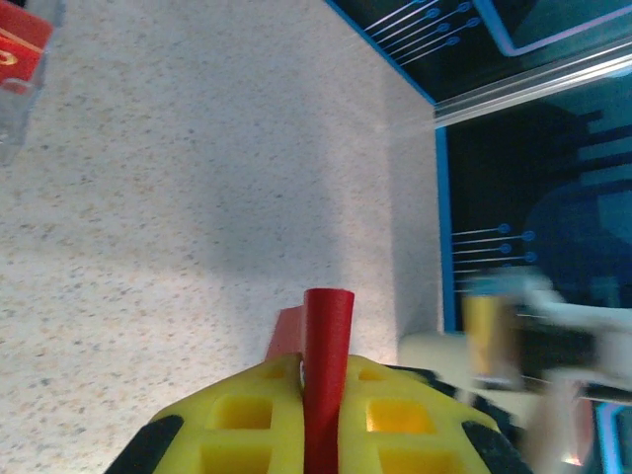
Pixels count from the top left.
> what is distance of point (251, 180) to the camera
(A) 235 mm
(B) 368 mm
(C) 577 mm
(B) 368 mm
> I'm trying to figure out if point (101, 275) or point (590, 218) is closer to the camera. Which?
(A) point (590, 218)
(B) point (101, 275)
(B) point (101, 275)
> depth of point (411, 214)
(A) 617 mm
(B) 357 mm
(A) 617 mm
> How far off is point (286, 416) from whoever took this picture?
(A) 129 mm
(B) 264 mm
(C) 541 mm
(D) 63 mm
(D) 63 mm
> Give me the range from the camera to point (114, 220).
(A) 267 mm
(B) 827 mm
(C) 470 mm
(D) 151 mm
(A) 267 mm
